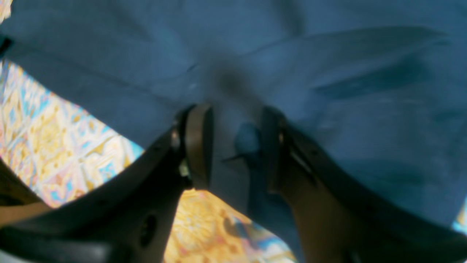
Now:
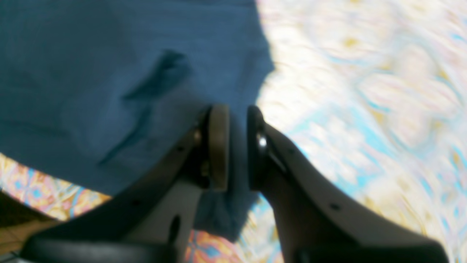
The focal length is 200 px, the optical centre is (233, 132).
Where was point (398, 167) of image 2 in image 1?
out of view
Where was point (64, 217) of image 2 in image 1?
hidden
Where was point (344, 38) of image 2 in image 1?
out of view
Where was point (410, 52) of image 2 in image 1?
out of view
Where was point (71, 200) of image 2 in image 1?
hidden
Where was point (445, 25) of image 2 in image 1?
out of view
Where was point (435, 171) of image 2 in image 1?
out of view
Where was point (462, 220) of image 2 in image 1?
out of view
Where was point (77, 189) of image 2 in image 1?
hidden
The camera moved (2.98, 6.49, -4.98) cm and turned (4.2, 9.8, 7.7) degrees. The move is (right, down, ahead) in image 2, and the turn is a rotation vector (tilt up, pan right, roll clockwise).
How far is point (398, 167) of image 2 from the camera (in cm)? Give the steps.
Same point in image 1: out of view, so can't triangulate
Depth by eye ≈ 18.9 cm
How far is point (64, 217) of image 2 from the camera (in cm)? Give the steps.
Same point in image 1: hidden, so can't triangulate
Depth by eye ≈ 25.2 cm
